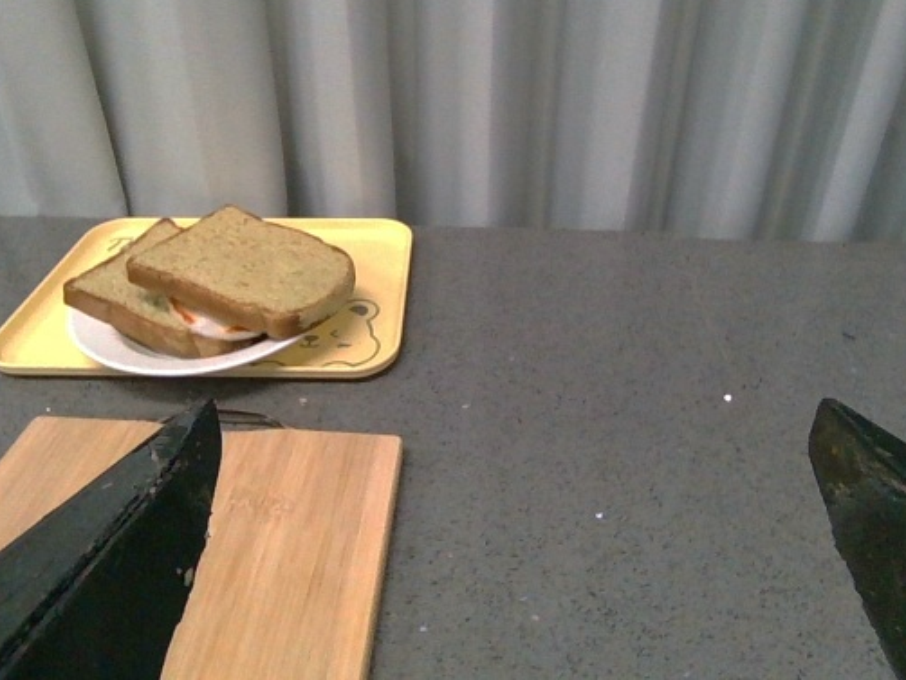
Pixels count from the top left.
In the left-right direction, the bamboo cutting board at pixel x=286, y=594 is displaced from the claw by 8.6 cm to the left.
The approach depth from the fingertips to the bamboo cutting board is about 14.8 cm.
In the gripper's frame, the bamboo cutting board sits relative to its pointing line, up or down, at 25.5 cm down.
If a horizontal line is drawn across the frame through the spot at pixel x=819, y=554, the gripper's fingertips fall above it.
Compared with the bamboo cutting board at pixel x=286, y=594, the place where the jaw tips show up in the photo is higher.
